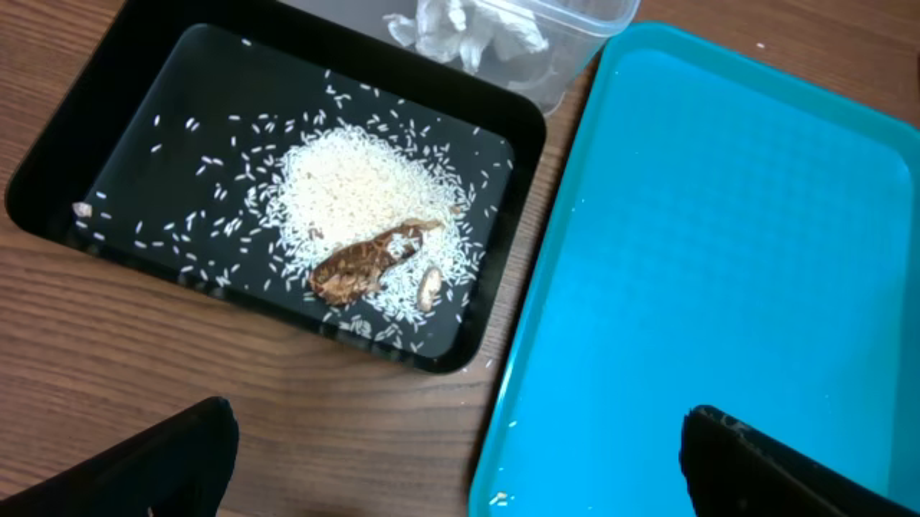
Input: What is the lateral distance, with direction, from the gripper tips to the black tray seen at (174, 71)?
Output: In the left-right direction, the black tray is displaced from the claw by 193 mm left.
Input: If I'm looking through this camera, how far away is the black tray?
Output: From the viewpoint of this photo, the black tray is 310 mm away.
Input: How much higher or lower than the tool line is the black tray, as seen by the wrist camera?
Output: To bring the jaws onto the black tray vertically in the wrist view, the gripper should travel 49 mm up.
